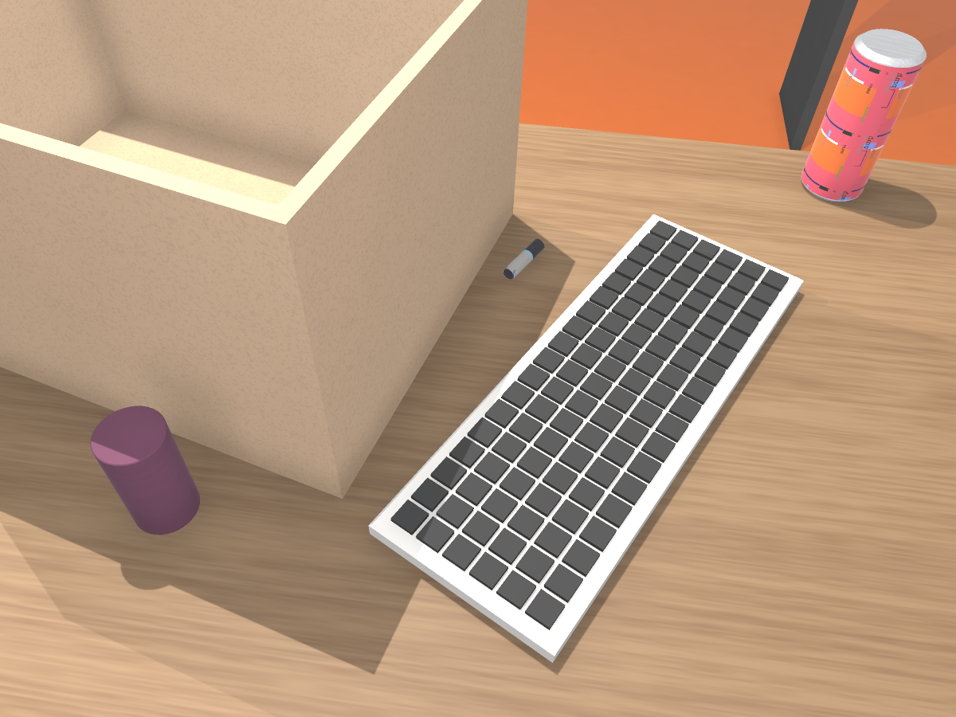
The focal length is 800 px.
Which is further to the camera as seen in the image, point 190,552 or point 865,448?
point 865,448

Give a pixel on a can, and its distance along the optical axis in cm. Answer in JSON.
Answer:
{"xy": [862, 113], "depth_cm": 63.3}

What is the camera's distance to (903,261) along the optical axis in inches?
25.71

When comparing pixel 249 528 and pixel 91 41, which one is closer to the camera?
pixel 249 528

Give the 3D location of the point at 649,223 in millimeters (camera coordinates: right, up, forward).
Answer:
(140, 110, 656)

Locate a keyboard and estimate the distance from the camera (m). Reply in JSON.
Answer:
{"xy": [587, 432], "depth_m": 0.515}

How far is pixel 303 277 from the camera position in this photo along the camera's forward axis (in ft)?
1.187

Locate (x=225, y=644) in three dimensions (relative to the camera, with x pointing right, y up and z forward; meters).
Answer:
(-0.138, -0.156, 0.439)

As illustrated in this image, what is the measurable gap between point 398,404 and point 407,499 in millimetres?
83

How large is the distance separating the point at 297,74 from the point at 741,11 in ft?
8.578

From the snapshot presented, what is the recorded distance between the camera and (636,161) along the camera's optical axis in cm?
73.4

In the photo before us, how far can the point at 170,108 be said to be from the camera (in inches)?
29.07

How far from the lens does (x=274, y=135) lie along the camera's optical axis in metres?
0.712

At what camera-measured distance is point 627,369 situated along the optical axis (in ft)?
1.820

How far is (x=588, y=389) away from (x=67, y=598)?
0.337m

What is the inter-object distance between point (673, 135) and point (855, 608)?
2.057 meters

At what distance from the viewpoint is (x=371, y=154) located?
389mm

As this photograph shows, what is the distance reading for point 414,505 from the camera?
0.479m
